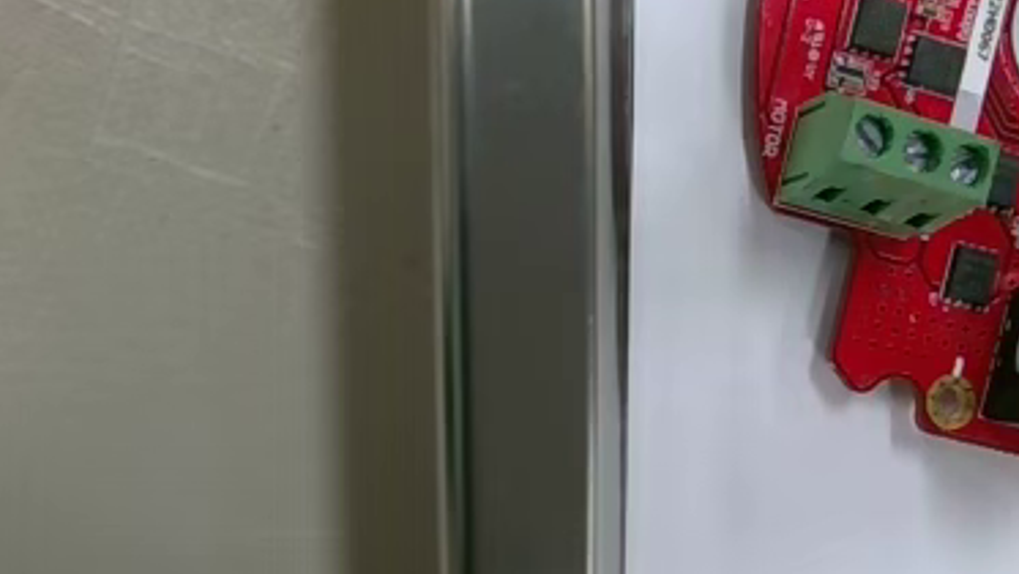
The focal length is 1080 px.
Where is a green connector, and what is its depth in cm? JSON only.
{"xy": [842, 159], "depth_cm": 10.1}
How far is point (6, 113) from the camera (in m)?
0.092
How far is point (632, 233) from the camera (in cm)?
11.0
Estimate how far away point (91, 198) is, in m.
0.095
